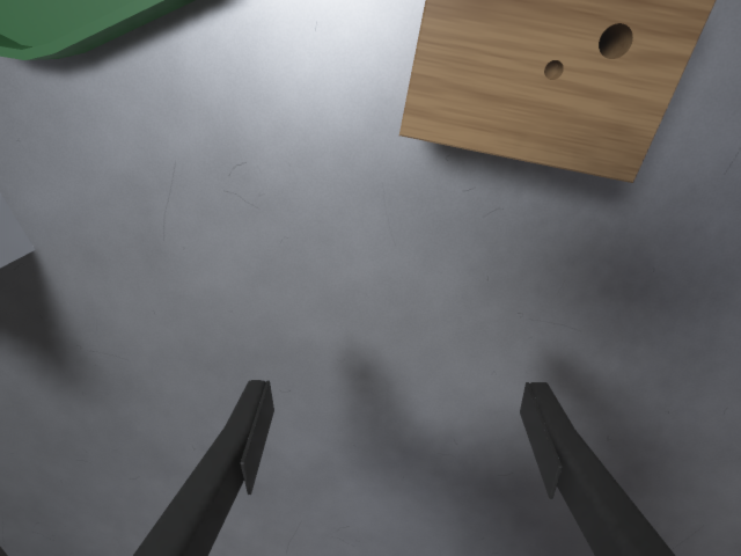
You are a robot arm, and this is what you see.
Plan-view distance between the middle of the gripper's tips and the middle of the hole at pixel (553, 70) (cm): 9.5
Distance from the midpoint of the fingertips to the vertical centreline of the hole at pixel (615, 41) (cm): 10.6
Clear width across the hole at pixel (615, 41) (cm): 0.8
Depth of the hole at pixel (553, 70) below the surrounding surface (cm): 0.6
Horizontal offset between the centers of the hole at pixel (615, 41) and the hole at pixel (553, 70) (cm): 1.4
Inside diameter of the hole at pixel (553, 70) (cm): 0.4
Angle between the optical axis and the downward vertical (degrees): 28
